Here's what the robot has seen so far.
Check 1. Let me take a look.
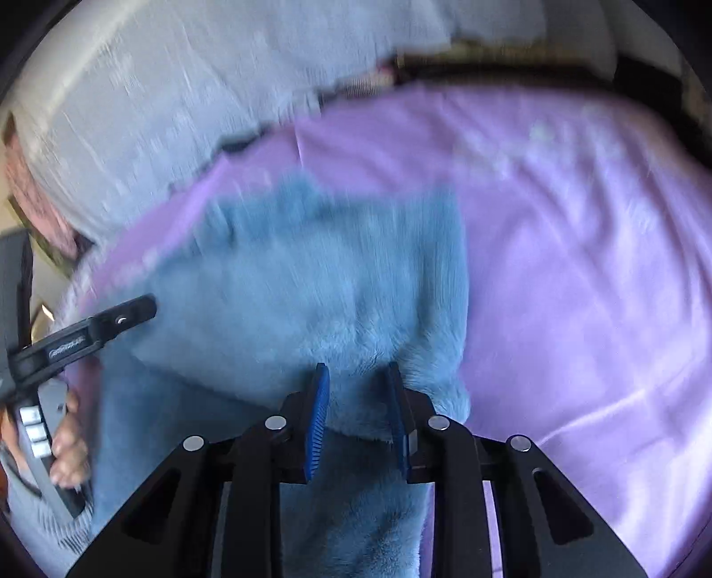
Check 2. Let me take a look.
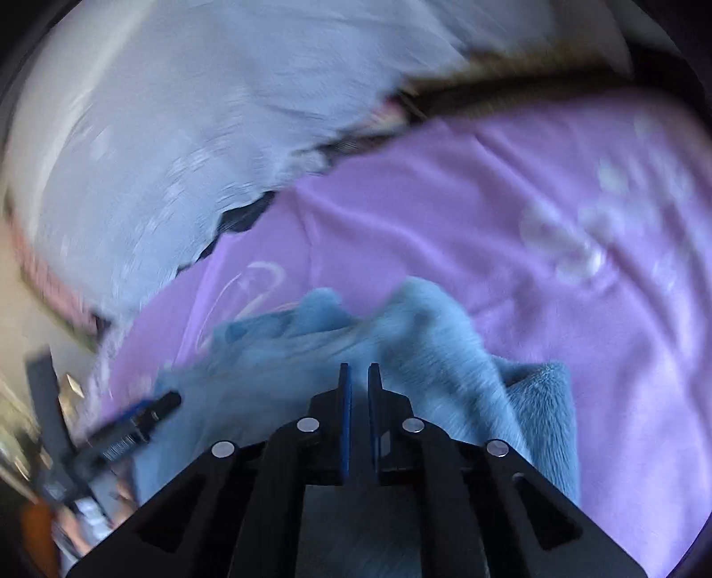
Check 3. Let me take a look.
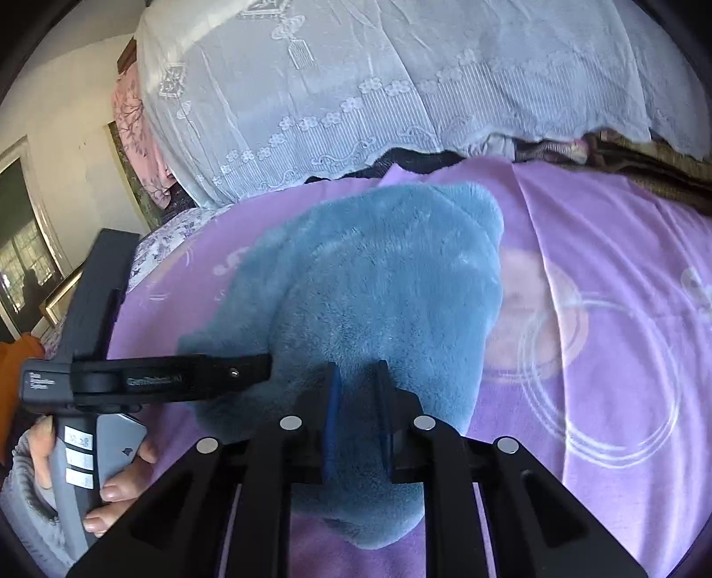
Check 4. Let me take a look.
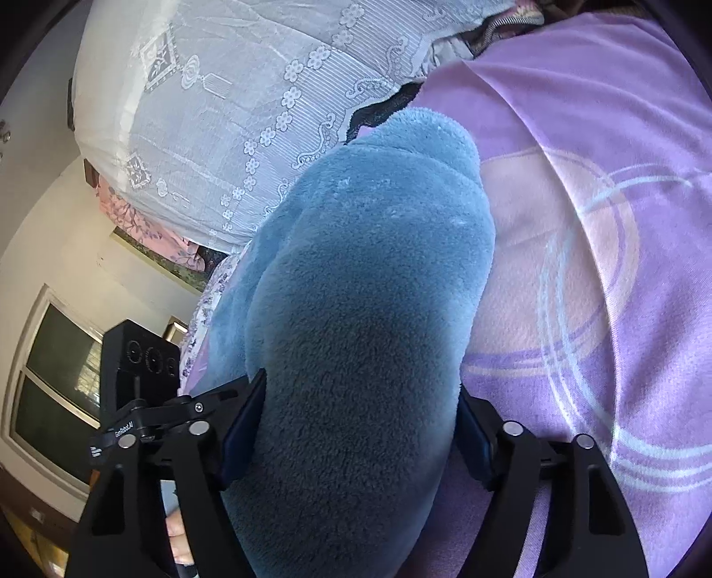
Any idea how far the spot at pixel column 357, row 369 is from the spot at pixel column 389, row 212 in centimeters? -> 6.6cm.
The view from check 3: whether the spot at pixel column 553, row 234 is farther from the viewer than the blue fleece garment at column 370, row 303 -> Yes.
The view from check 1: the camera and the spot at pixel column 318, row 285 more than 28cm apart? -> No.
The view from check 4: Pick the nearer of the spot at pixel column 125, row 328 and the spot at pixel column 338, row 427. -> The spot at pixel column 338, row 427.
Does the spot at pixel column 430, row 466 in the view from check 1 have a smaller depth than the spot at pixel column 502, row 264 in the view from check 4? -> Yes.
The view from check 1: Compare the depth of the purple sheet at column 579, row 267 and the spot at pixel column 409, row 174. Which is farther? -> The spot at pixel column 409, row 174.
